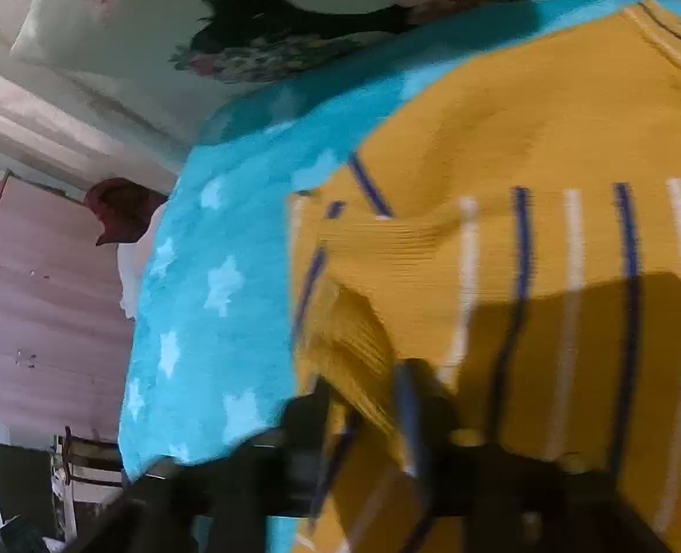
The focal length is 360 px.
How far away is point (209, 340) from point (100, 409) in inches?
54.14

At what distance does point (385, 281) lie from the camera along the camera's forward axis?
5.20 inches

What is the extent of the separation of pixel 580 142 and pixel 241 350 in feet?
0.751

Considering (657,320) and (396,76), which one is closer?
(657,320)

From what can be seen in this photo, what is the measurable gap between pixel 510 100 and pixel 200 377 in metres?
0.277

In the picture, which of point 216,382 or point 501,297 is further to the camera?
point 216,382

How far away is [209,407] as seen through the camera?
245 mm

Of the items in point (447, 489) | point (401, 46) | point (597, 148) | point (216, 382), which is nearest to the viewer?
point (447, 489)

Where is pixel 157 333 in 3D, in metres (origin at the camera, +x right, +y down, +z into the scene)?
(-0.198, 0.061, 0.348)

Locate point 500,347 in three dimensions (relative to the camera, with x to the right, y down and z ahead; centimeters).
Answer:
(5.5, 2.5, 11.5)

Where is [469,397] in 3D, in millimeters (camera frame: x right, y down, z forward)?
(46, 44, 118)

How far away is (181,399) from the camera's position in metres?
0.277

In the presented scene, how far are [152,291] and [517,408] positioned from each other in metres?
0.400

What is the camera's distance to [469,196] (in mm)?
127

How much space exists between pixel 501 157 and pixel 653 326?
8.5 centimetres

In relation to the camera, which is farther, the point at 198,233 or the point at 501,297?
the point at 198,233

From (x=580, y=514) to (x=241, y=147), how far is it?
36.7 centimetres

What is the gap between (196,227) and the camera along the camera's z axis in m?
0.352

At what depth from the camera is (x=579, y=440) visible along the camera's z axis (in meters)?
0.089

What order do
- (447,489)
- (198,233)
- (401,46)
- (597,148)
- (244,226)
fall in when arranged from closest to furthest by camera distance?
1. (447,489)
2. (597,148)
3. (401,46)
4. (244,226)
5. (198,233)

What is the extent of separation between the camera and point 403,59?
0.203m

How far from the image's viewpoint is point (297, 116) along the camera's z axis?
0.269 m

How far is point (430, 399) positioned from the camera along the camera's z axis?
0.285 feet
